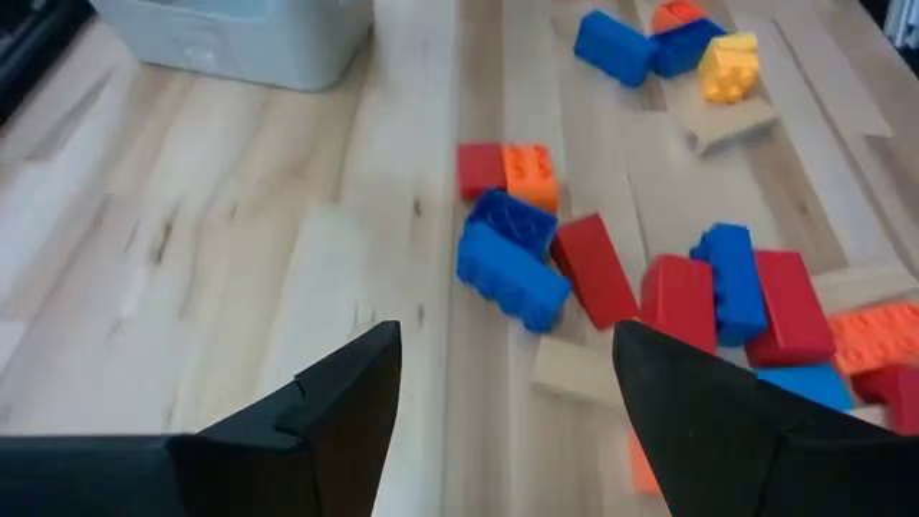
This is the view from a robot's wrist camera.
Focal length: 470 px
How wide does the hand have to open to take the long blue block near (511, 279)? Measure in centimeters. I'd estimate 3 cm.
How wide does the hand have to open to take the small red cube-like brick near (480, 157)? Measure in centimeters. I'd estimate 3 cm.
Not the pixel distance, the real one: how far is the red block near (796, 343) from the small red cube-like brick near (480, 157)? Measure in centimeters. It's about 20 cm.
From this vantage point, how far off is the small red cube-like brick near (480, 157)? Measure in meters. The small red cube-like brick near (480, 157) sits about 0.30 m away.
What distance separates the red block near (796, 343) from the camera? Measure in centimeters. Depth: 23 cm.
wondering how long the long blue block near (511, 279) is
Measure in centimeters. Roughly 6 cm at its longest.
